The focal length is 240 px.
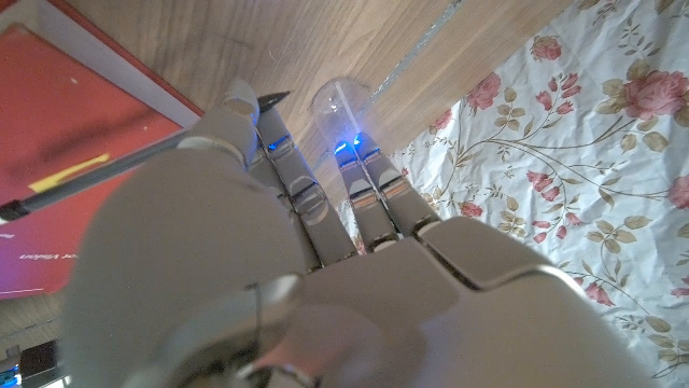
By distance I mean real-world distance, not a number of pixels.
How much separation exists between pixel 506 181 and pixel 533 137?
7.8cm

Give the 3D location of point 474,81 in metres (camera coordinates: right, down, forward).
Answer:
(0.246, -0.198, 0.440)

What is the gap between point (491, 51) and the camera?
37.3 centimetres

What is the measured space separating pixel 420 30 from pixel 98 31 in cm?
25.8

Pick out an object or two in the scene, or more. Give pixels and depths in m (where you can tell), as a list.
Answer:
- notebook [65, 97]: 0.111 m
- pencil [97, 177]

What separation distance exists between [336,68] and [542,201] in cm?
41.0

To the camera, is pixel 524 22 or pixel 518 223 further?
pixel 518 223

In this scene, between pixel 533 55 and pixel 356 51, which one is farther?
pixel 533 55

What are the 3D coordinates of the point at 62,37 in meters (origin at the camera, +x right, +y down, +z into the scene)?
(-0.120, -0.064, 0.104)

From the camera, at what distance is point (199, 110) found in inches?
7.73

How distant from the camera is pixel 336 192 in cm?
59.9

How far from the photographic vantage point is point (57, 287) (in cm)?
24.0

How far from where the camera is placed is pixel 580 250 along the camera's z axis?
1.283 feet

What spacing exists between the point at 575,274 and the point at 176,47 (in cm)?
59.0

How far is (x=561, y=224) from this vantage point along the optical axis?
401mm

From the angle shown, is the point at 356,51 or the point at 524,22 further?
the point at 524,22

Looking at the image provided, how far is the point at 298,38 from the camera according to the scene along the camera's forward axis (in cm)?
18.9

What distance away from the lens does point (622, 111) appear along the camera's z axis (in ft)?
1.11
